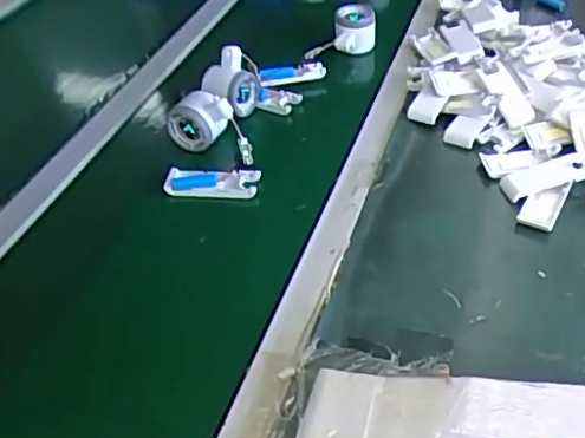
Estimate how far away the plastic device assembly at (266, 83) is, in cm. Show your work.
Endpoints: (201, 88), (326, 69)
True size ≈ 16.8 cm
Apparent size = √((326 - 201)² + (88 - 69)²) = 126 px
Focal length ≈ 660 px
Distance from the camera = focal length · true size / apparent size = 660 · 16.8 / 126 = 88.0 cm
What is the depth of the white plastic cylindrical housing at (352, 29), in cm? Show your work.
Endpoints: (355, 3), (355, 55)
True size ≈ 7.6 cm
Apparent size = 55 - 3 = 52 px
Distance from the camera = focal length · true size / apparent size = 660 · 7.6 / 52 = 96.5 cm
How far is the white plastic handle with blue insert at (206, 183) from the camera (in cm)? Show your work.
Endpoints: (164, 181), (257, 184)
True size ≈ 10.9 cm
Apparent size = √((257 - 164)² + (184 - 181)²) = 93 px
Distance from the camera = focal length · true size / apparent size = 660 · 10.9 / 93 = 77.4 cm
